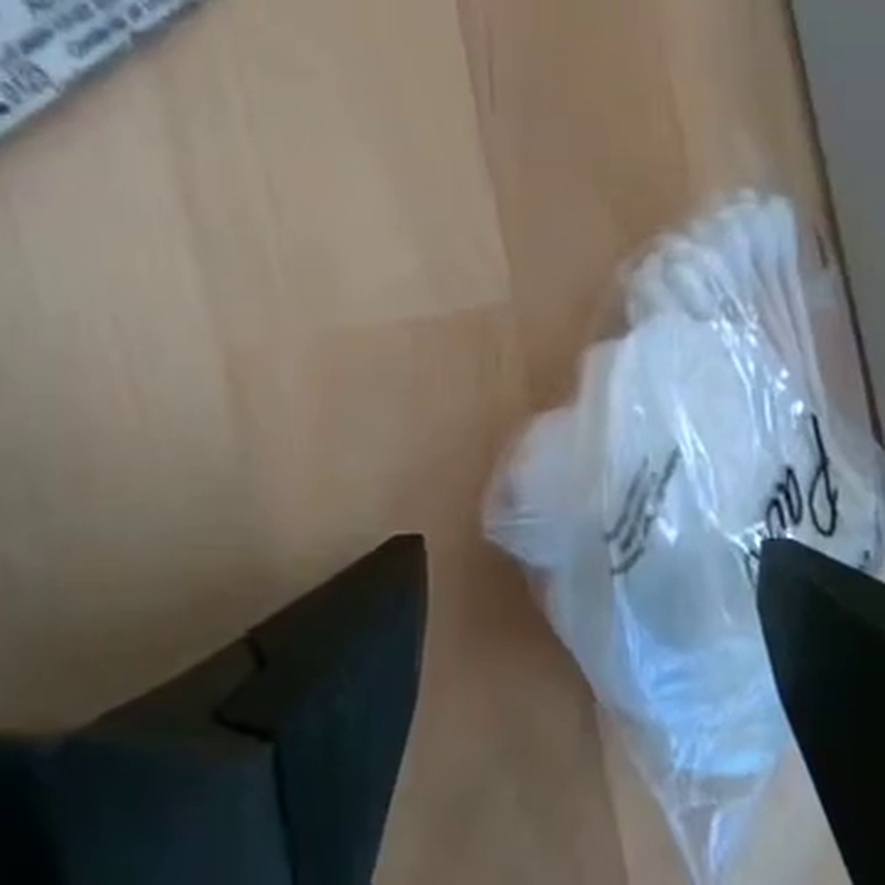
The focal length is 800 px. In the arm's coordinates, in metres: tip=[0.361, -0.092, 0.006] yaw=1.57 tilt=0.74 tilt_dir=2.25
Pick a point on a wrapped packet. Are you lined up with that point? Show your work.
Wrapped packet: pixel (692, 542)
Where the gripper would land if lowered vertically: (537, 567)
Error right in the image ≈ 0.027 m
Error up in the image ≈ 0.004 m
Image right, in the arm's axes = (cos(yaw), sin(yaw)) = (cos(1.57), sin(1.57)) = (0.001, 1.000)
Image up, in the arm's axes = (-sin(yaw), cos(yaw)) = (-1.000, 0.001)
Move = error right × image right + error up × image up = 0.027 × (0.001, 1.000) + 0.004 × (-1.000, 0.001) = (-0.004, 0.027) m
Target = tip + move = (0.361, -0.092) + (-0.004, 0.027) = (0.357, -0.065) m
Length of the move = √((-0.004)² + 0.027²) = 0.027 m
Lined up (within 0.02 m)? 0.027 ≥ 0.02, so no
